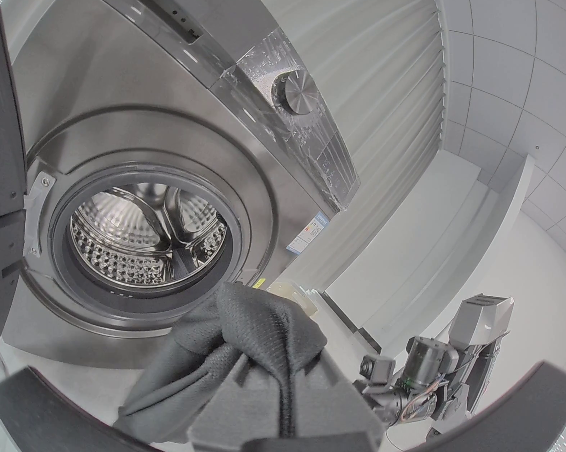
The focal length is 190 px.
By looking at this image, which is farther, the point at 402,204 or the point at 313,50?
the point at 402,204

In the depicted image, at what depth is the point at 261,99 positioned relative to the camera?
0.190 meters

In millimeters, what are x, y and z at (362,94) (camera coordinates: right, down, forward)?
(459, -753, 876)

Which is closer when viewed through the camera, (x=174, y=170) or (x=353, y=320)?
(x=174, y=170)

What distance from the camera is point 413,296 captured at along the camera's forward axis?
193.4 centimetres

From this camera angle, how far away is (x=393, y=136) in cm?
128.1

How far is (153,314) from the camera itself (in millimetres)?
313

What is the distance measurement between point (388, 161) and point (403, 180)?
613 mm

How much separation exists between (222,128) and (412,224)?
8.548 feet

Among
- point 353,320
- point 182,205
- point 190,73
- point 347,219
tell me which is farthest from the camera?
point 353,320

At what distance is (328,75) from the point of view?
0.706 meters

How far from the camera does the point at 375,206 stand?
5.870 ft

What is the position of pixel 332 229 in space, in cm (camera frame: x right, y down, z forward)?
(41.9, 3.0, 157.1)

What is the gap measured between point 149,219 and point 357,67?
3.804 feet

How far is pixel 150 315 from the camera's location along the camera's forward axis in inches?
12.17

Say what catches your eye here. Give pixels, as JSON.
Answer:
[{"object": "cloth", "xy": [252, 324]}]

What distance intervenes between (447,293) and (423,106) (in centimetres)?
210.7

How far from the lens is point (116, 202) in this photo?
1.312 feet
